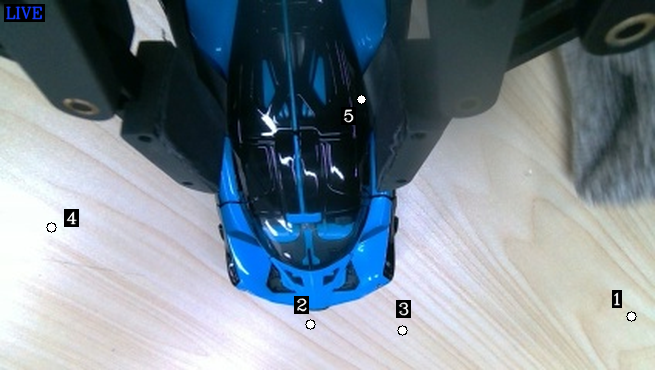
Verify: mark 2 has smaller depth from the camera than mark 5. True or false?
False.
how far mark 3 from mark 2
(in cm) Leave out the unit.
5.1
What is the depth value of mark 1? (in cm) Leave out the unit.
18.5
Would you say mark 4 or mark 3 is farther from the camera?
mark 3
